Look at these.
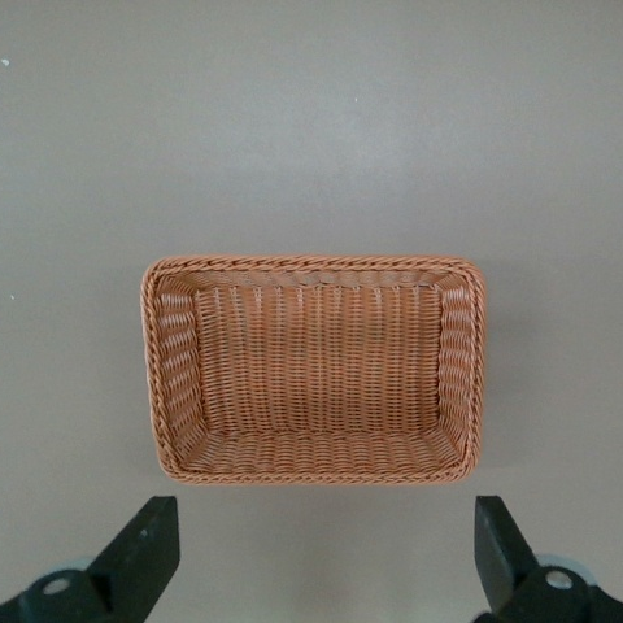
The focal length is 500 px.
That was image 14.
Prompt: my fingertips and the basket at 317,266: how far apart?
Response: The distance separating the basket at 317,266 from the fingertips is 34.9 cm.

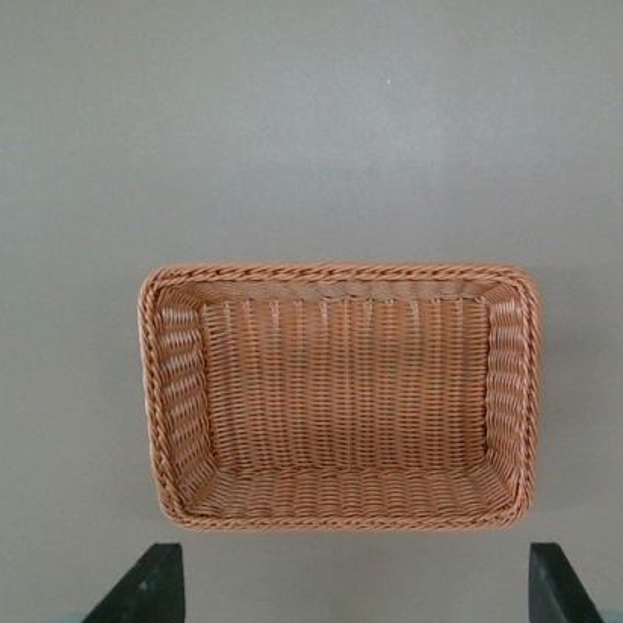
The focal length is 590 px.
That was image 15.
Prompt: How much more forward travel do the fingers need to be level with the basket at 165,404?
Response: Along the gripper's pointing direction, the basket at 165,404 lies ahead of the fingertips by 35.5 cm.

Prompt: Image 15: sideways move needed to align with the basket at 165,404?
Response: Measured sideways from the fingers, the position of the basket at 165,404 is 19.5 cm to the left.

